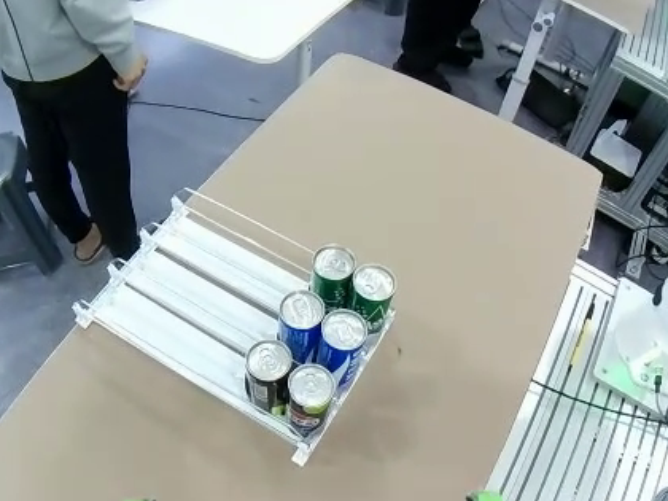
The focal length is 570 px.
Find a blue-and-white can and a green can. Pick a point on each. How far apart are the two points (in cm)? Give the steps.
Blue-and-white can: at (345, 328), depth ≈ 63.6 cm
Green can: at (334, 261), depth ≈ 67.7 cm
Offset across the image ≈ 8.0 cm
Depth offset = 67.7 − 63.6 = 4.1 cm
Distance = √(offset across the image² + depth offset²) = √(8.0² + 4.1²) = 9.0 cm
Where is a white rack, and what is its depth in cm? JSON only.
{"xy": [204, 285], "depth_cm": 80.8}
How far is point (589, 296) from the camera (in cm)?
102.4
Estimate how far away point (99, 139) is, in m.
1.251
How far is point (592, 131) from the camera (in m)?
1.762
